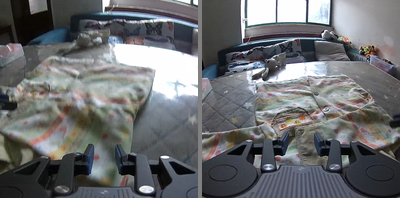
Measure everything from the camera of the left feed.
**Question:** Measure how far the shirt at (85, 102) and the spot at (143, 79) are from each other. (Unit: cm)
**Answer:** 14.6 cm.

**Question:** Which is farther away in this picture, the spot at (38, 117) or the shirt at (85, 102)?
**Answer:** The shirt at (85, 102).

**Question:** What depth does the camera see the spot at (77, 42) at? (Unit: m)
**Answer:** 0.524 m.

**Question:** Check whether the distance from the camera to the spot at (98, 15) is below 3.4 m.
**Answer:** Yes.

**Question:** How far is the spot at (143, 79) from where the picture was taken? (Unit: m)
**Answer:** 0.312 m.

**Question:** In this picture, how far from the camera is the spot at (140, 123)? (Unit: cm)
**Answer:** 22.0 cm.

